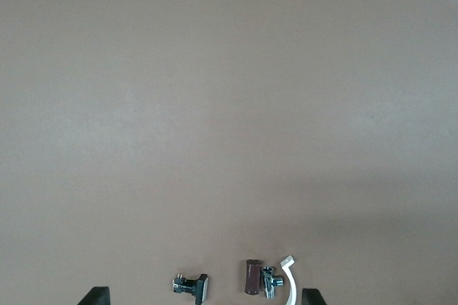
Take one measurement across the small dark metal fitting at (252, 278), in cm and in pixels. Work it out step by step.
Real span ≈ 6.6 cm
Endpoints: (252, 294), (254, 259)
Apparent span = √((254 - 252)² + (294 - 259)²) = 35 px
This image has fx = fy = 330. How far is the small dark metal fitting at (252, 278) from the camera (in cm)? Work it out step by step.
Distance = focal length × real span / apparent span = 330 × 6.6 / 35 = 62.2 cm
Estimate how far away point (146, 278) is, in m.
0.63
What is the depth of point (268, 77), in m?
0.59
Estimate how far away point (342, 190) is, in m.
0.62
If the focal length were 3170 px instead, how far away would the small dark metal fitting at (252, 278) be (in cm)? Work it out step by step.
Distance = focal length × real span / apparent span = 3170 × 6.6 / 35 = 597.8 cm
